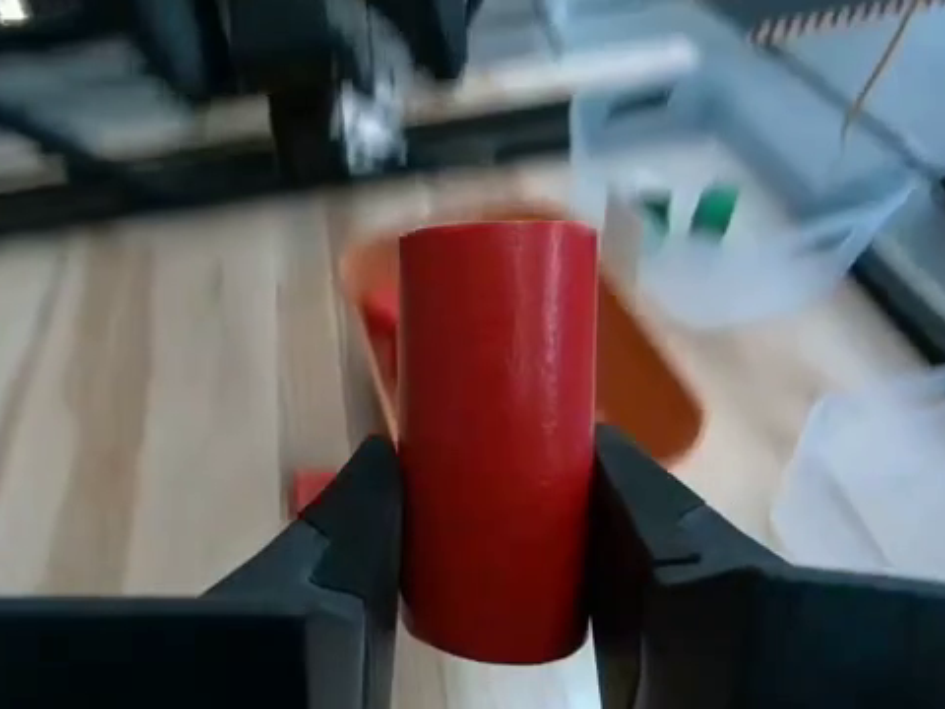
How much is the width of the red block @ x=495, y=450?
2.6 centimetres
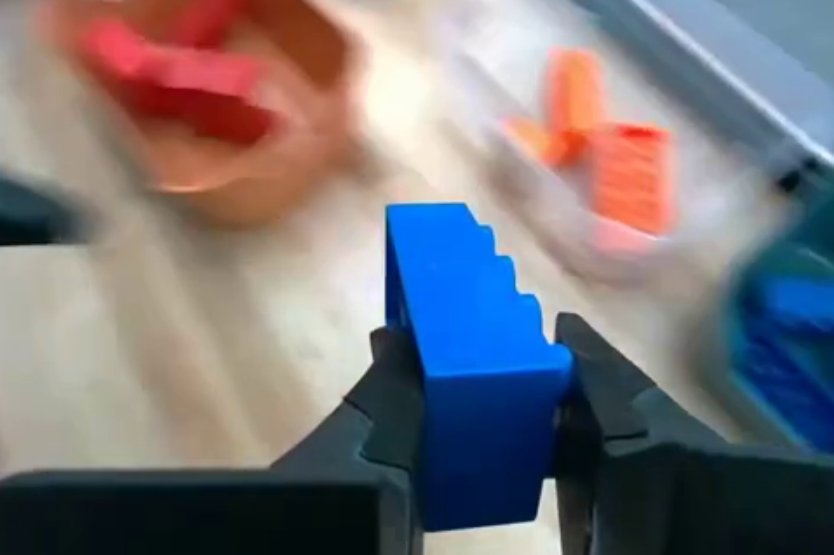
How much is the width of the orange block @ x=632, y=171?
4.2 centimetres
